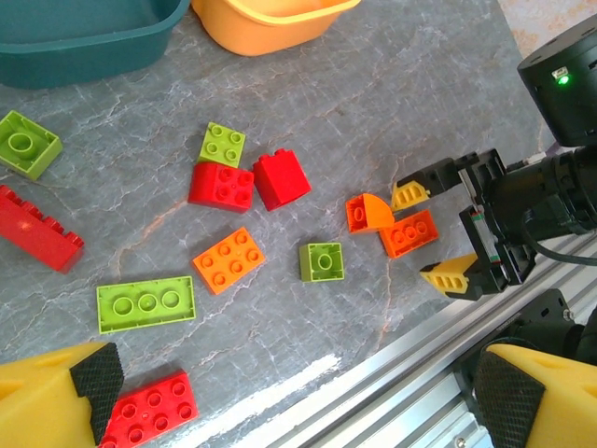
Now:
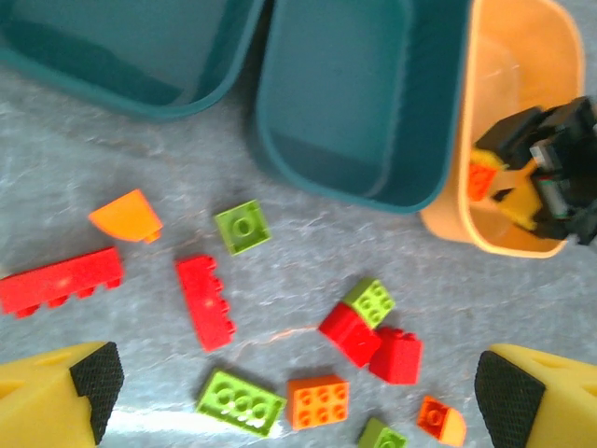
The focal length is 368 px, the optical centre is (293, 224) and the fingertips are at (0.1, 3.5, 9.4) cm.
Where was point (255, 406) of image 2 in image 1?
[162, 298]
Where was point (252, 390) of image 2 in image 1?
[151, 286]
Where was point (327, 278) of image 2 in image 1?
[166, 152]
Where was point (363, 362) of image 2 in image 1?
[251, 203]
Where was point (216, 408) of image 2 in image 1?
[120, 320]
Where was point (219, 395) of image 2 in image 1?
[118, 308]
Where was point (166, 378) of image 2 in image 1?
[56, 325]
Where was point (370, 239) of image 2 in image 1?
[188, 95]
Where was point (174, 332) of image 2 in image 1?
[33, 281]
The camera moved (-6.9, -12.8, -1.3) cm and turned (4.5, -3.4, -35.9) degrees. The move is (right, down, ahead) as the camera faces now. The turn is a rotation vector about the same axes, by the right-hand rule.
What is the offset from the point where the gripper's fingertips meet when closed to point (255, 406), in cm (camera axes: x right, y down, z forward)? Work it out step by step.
Same point in image 1: (162, 298)
Lens distortion: small
Corrected for the turn = (162, 298) rotated by (-4.5, 3.4, 35.9) degrees = (157, 241)
Shift in y = 241 - 406 = -165 px
Pixels from centre = 241 - 224 = 17 px
Depth = (focal length * move down - pixels from centre * move ahead) / shift = (368 * (-12.8) - 17 * (-1.3)) / (-165) = (-4710.4 - (-22.1)) / (-165) = -4688.3 / (-165) = 28.4 cm
Right of the camera = (x - centre x) * depth / focal length = (255 - 293) * 28.4 / 368 = -2.9 cm
Down from the camera = (y - centre y) * depth / focal length = (406 - 224) * 28.4 / 368 = 14.0 cm
From the fingertips = (right, down, depth) - fingertips = (-2.9, 14.0, 28.4) - (0.1, 3.5, 9.4) = (-3.0, 10.5, 19.0) cm
Would the fingertips close on that exact spot? no
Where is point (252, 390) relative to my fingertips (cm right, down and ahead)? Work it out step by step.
Same point in image 1: (151, 286)
Lens distortion: small
Corrected for the turn = (151, 286) rotated by (-4.5, 3.4, 35.9) degrees = (156, 225)
Shift in y = 225 - 390 = -165 px
Pixels from centre = 225 - 224 = 1 px
Depth = (focal length * move down - pixels from centre * move ahead) / shift = (368 * (-12.8) - 1 * (-1.3)) / (-165) = (-4710.4 - (-1.3)) / (-165) = -4709.1 / (-165) = 28.5 cm
Right of the camera = (x - centre x) * depth / focal length = (252 - 293) * 28.5 / 368 = -3.2 cm
Down from the camera = (y - centre y) * depth / focal length = (390 - 224) * 28.5 / 368 = 12.9 cm
From the fingertips = (right, down, depth) - fingertips = (-3.2, 12.9, 28.5) - (0.1, 3.5, 9.4) = (-3.3, 9.4, 19.1) cm
Would the fingertips close on that exact spot? no
